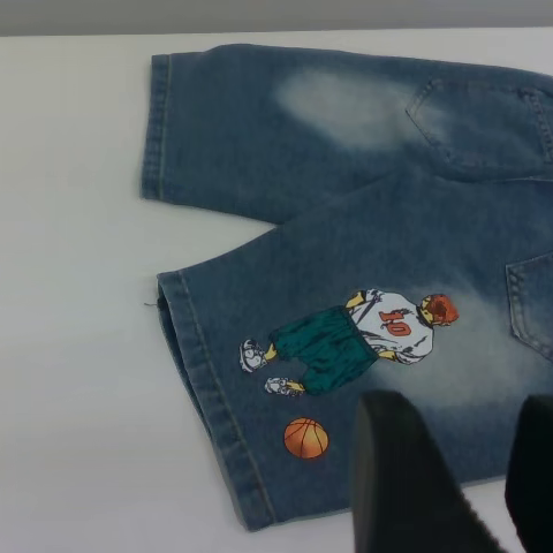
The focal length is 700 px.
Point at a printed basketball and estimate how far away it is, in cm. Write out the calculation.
Position in the image: (305, 438)
Opposite edges: (285, 438), (327, 438)
Apparent span = 327 − 285 = 42 px
Real span ≈ 2.7 cm
Depth = focal length × real span / apparent span = 700 × 2.7 / 42 = 45.0 cm
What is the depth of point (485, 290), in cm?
53.9
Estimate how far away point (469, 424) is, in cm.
47.1
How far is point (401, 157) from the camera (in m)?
0.618
